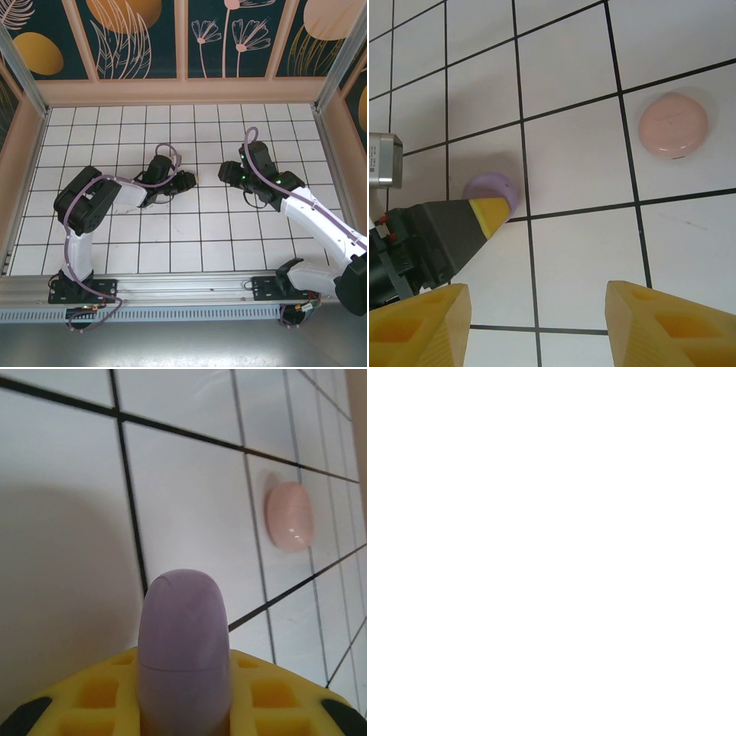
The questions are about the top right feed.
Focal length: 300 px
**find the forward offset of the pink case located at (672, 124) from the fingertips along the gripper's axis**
15.7 cm

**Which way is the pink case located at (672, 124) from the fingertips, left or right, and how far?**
10.5 cm right

